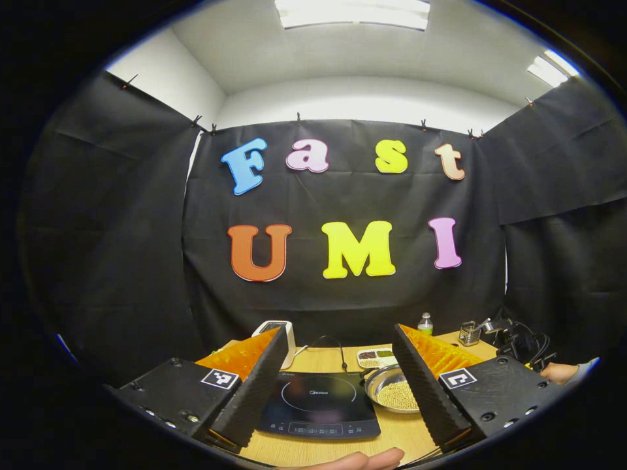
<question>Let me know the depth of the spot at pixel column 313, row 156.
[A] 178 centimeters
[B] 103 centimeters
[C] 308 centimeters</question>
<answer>B</answer>
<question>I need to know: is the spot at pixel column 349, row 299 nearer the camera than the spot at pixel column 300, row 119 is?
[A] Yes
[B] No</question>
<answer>A</answer>
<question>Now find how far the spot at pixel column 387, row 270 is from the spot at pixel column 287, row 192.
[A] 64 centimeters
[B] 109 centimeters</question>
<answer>A</answer>
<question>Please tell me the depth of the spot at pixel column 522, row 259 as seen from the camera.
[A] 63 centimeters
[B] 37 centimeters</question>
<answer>A</answer>
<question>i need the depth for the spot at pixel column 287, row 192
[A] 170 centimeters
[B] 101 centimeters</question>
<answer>B</answer>
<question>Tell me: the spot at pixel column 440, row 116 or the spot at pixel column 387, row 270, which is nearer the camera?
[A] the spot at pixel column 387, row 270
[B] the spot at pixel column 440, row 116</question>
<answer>A</answer>
